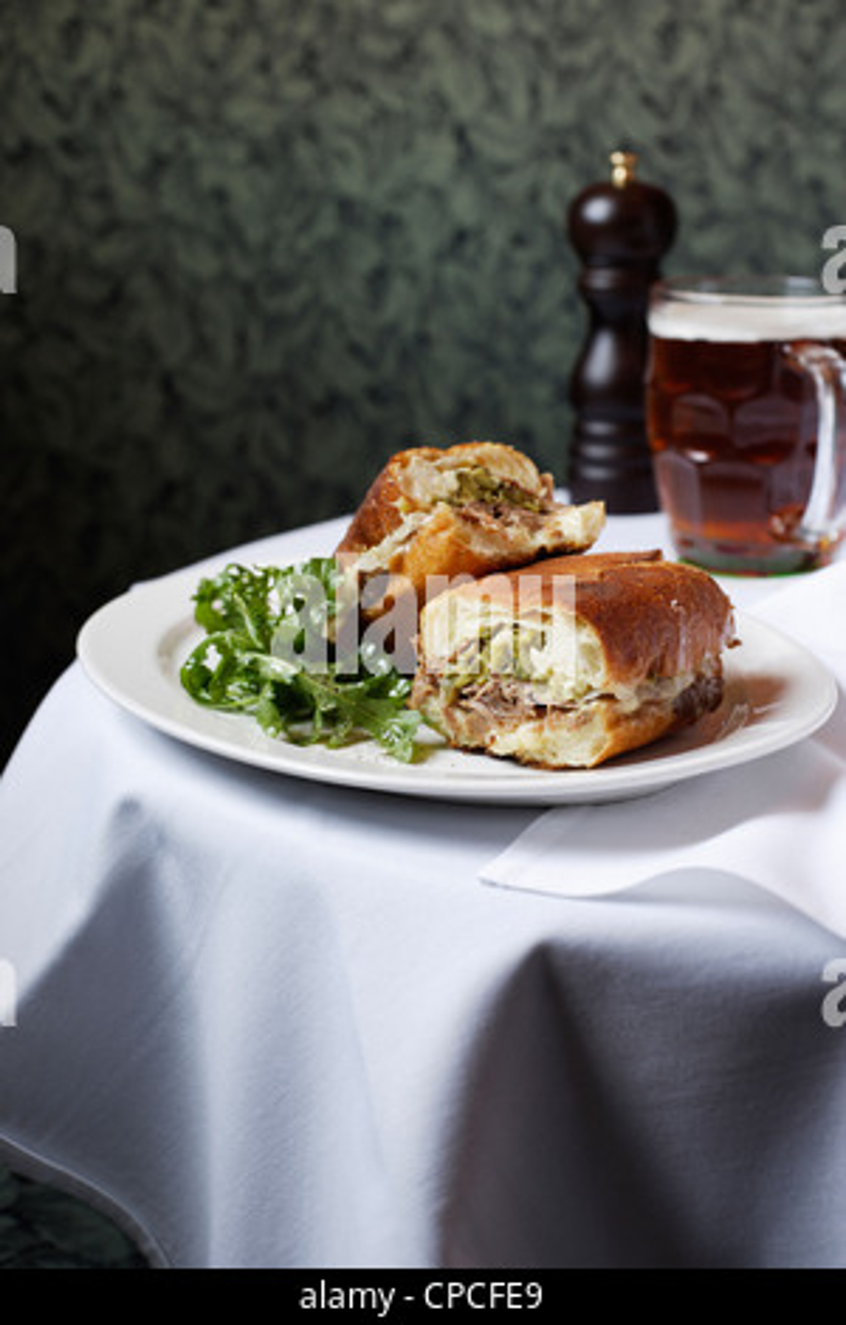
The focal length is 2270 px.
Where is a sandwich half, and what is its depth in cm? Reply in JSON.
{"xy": [573, 658], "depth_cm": 80.7}
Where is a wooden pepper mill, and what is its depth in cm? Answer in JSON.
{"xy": [616, 334], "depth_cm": 130.2}
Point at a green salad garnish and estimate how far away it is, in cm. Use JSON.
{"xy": [294, 661], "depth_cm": 87.9}
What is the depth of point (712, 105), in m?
1.732
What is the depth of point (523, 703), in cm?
81.5
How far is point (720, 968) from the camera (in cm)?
73.1
